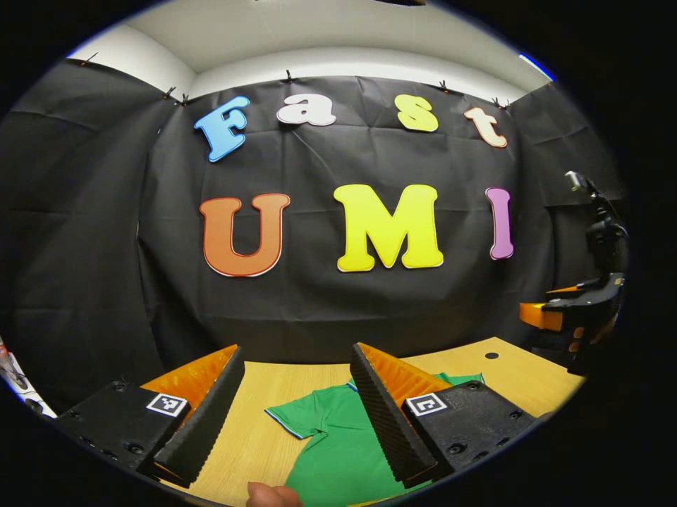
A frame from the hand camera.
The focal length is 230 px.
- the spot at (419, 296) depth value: 71.7 centimeters
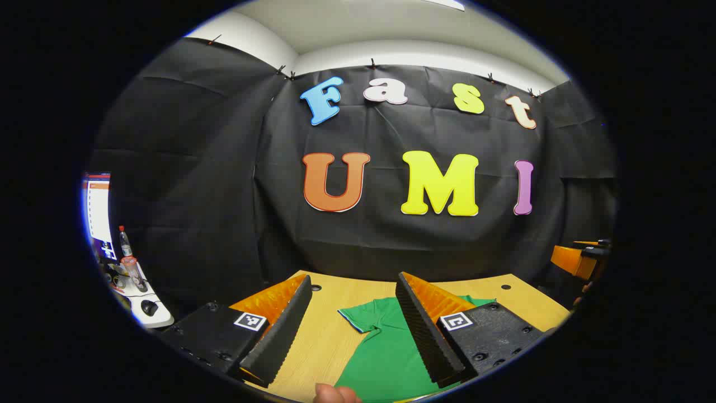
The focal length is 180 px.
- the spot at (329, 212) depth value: 80.3 centimeters
